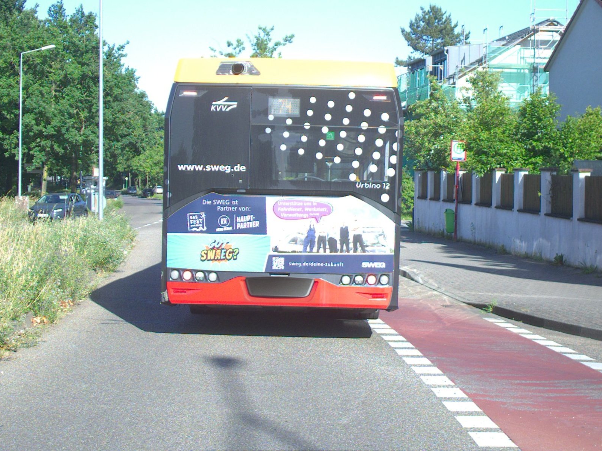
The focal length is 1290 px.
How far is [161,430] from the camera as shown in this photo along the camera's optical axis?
28.6 feet

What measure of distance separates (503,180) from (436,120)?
8.09 meters

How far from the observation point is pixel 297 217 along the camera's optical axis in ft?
43.4

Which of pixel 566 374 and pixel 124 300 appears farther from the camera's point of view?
pixel 124 300

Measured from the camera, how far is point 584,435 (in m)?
8.78

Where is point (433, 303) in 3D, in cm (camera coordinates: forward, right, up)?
(1990, 205, -120)

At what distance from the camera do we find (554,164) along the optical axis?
34388mm

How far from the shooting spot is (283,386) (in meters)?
10.9

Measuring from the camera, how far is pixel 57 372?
11370mm

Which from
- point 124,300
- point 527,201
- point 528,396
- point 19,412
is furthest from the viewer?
point 527,201

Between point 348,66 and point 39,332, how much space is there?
162 inches

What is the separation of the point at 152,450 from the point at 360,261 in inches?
217

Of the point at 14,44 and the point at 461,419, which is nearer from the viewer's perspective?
the point at 461,419

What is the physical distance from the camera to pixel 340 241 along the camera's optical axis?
43.5 ft

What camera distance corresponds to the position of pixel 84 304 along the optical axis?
56.4 ft

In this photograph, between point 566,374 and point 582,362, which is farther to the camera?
point 582,362

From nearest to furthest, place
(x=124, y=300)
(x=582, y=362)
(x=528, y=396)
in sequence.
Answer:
(x=528, y=396)
(x=582, y=362)
(x=124, y=300)

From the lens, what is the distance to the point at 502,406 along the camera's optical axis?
1005 centimetres

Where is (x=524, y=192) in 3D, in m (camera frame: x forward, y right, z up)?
(32.75, 5.68, 0.82)

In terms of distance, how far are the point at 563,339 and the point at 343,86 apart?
177 inches

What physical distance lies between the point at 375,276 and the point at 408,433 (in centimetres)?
461

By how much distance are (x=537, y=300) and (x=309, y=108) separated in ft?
25.8

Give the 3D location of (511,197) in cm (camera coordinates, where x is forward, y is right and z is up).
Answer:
(3425, 559, 75)
